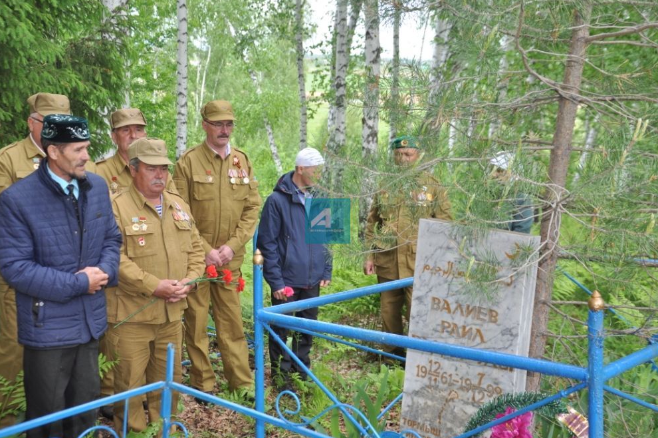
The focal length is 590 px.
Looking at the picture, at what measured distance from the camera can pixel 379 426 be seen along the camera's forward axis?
11.4ft

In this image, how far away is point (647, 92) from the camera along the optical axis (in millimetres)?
2877

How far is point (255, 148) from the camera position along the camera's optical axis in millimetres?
25253

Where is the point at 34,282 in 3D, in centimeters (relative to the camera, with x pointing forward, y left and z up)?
(290, 144, -31)

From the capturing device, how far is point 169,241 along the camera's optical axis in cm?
378

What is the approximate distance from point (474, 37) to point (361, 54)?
11.9 meters

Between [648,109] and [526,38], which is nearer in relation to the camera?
[648,109]

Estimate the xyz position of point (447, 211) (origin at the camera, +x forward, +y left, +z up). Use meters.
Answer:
(3.30, -0.66, 0.04)

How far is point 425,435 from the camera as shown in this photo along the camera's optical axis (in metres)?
3.01

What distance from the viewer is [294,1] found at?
1570 centimetres

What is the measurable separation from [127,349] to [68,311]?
25.6 inches

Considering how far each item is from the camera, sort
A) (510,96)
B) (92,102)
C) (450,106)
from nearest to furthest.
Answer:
(450,106)
(510,96)
(92,102)

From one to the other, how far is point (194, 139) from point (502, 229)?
19.2 m

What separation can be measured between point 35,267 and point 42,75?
2950 mm

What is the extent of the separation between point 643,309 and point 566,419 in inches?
36.6

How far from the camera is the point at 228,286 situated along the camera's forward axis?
4551 mm

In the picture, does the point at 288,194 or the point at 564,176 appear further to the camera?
the point at 288,194

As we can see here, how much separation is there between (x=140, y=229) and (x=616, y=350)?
511 cm

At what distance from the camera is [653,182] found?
7.19ft

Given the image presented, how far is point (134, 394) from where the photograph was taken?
242 cm

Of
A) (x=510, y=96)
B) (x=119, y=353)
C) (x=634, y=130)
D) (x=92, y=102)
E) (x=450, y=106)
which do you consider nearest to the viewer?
(x=634, y=130)

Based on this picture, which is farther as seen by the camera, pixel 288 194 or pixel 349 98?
pixel 288 194

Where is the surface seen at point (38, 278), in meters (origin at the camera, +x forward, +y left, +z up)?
(2.90, 1.43, -0.29)
